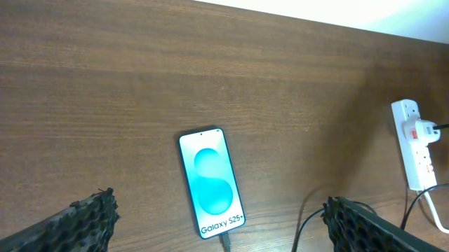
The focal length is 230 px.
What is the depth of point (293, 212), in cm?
39.7
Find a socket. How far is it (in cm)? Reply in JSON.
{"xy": [421, 179], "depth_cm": 49.6}
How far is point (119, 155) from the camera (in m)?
0.323
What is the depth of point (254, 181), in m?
0.384
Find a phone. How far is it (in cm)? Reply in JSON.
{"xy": [203, 147], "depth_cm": 35.7}
